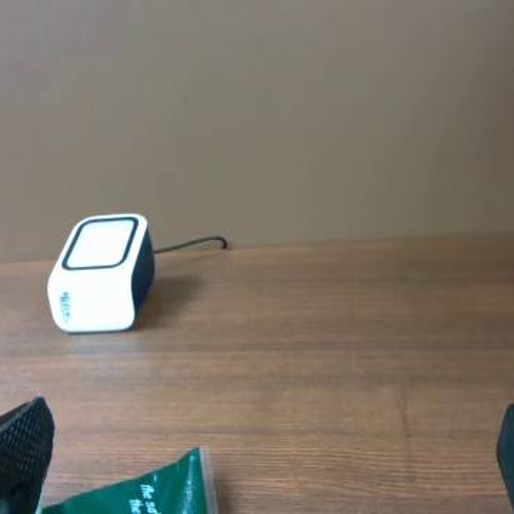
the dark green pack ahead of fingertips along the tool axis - 118 millimetres
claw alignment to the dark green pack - Left: 61 millimetres, down: 170 millimetres
